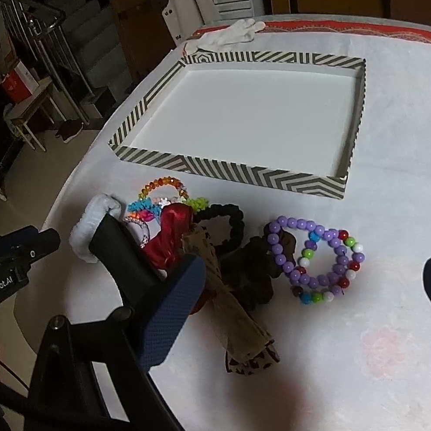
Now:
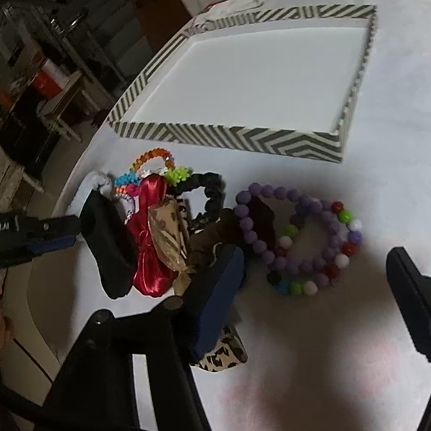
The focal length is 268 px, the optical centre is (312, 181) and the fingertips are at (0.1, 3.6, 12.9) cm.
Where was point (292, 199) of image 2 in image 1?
[309, 229]
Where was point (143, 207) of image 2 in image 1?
[166, 233]
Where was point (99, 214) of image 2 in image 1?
[116, 238]
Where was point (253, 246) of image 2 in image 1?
[283, 266]
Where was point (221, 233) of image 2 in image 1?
[250, 256]
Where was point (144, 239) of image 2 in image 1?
[172, 262]
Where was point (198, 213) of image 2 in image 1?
[224, 240]
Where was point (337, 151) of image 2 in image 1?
[342, 191]
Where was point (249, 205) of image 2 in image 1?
[279, 234]
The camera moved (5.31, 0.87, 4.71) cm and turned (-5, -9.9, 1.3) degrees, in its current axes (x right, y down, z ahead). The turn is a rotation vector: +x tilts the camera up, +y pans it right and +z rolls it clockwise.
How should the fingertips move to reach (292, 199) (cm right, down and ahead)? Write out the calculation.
In image 1: (309, 229)
Lens distortion: small
Without the rotation = (309, 229) rotated by (5, 9.9, -1.3) degrees = (356, 205)
Disparity in x = 356 − 292 = 64 px
Pixels from centre = 356 − 312 = 44 px
Depth = (focal length × move right − pixels from centre × move ahead) / disparity = (268 × 5.31 − 44 × 4.71) / 64 = (1423.08 − 207.24) / 64 = 1215.84 / 64 = 19.0 cm
Right of the camera = (x − centre x) × depth / focal length = (292 − 312) × 19.0 / 268 = -1.4 cm
Down from the camera = (y − centre y) × depth / focal length = (199 − 181) × 19.0 / 268 = 1.3 cm
From the fingertips = (right, down, depth) − fingertips = (-1.4, 1.3, 19.0) − (0.1, 3.6, 12.9) = (-1.5, -2.3, 6.1) cm
Between the fingers? no
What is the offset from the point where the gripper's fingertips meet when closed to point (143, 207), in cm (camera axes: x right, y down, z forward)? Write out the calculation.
In image 1: (166, 233)
Lens distortion: too large to triangulate
Depth ≈ 20.4 cm
Right of the camera ≈ -15.1 cm
Down from the camera ≈ 2.4 cm
From the fingertips = (right, down, depth) − fingertips = (-15.1, 2.4, 20.4) − (0.1, 3.6, 12.9) = (-15.2, -1.2, 7.5) cm
Between the fingers? no
